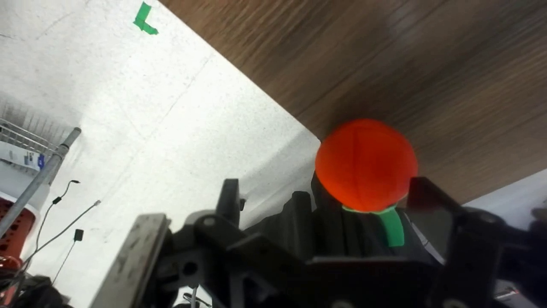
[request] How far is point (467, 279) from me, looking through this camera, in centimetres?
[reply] About 7.8 centimetres from the camera.
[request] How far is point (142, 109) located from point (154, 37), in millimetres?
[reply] Straight line: 267 millimetres.
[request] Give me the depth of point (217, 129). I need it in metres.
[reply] It's about 1.111 metres away.
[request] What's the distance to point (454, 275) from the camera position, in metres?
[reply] 0.079 metres.
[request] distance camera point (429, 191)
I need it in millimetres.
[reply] Around 136 millimetres.
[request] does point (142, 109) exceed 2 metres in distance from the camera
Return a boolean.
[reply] False
